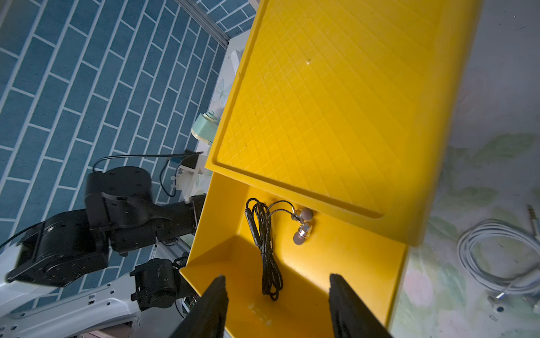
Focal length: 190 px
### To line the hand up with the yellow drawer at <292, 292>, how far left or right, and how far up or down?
Right: 1.8 centimetres, down: 8.8 centimetres.

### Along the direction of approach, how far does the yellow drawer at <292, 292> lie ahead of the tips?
5.5 centimetres.

